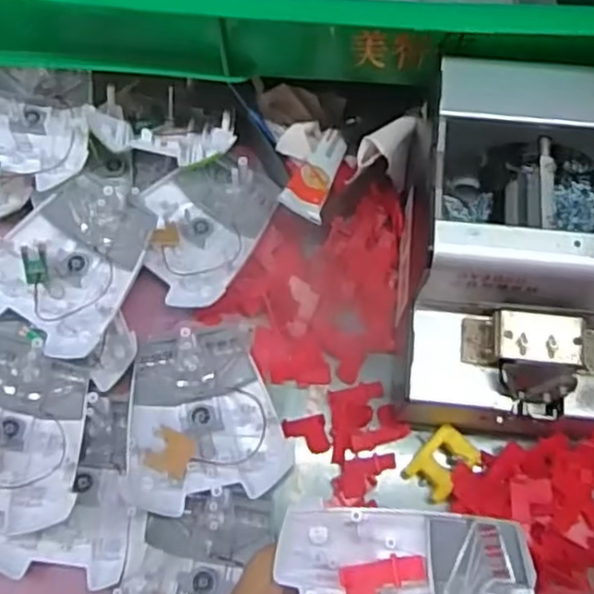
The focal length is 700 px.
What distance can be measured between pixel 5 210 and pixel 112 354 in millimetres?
138

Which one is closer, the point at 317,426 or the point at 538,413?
the point at 538,413

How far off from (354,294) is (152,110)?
19.6cm

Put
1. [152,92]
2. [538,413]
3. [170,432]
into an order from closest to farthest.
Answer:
[538,413], [170,432], [152,92]

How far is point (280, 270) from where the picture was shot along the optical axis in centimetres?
46.9

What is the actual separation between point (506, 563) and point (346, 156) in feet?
0.918

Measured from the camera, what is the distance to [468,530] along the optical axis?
1.027 feet

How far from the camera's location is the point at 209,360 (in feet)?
1.502

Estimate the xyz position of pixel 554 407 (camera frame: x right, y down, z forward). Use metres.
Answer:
(0.140, 0.059, 0.382)

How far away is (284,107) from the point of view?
0.485m

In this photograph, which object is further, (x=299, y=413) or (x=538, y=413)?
(x=299, y=413)

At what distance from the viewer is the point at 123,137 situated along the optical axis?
0.473 meters

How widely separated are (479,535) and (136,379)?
0.235 metres

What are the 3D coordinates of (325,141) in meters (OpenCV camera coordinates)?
(0.019, -0.105, 0.469)

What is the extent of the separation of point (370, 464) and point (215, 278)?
0.513 feet

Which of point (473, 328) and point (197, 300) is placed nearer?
point (473, 328)

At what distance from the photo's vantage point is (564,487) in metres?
0.415

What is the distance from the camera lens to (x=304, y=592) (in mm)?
318

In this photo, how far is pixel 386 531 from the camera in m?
0.324

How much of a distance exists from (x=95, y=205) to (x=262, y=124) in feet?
0.406

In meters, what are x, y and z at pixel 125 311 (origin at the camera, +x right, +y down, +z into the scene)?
(-0.115, 0.009, 0.472)

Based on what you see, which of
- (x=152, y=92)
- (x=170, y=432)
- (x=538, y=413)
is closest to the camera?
(x=538, y=413)

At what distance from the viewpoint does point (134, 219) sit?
1.498 feet
